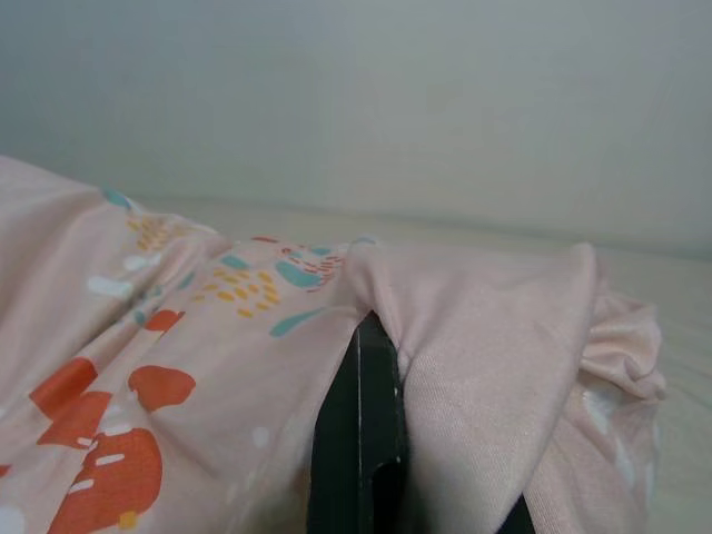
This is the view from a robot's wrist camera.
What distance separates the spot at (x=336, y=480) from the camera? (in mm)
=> Roughly 64 millimeters
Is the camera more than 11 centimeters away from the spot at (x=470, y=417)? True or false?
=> False
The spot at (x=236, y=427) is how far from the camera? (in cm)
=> Roughly 11.3 centimeters
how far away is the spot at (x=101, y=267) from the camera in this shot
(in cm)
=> Roughly 21.3 centimeters
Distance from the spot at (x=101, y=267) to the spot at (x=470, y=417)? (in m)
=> Roughly 0.198 meters
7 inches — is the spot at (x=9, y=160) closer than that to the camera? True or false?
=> False
